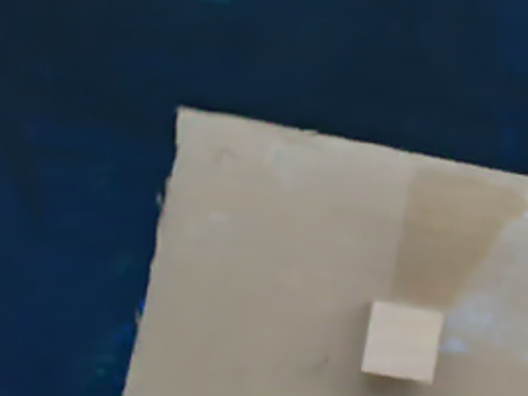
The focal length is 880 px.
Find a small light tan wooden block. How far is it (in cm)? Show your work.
Pixel: (403, 334)
Edge pixels: (367, 335), (438, 347)
Span in pixels = √((438 - 367)² + (347 - 335)²) = 72 px
Actual span ≈ 3.0 cm
Depth = focal length · actual span / span in pixels = 880 · 3.0 / 72 = 36.7 cm
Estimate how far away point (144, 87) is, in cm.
39.9
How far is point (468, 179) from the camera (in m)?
0.40
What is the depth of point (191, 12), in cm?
39.9
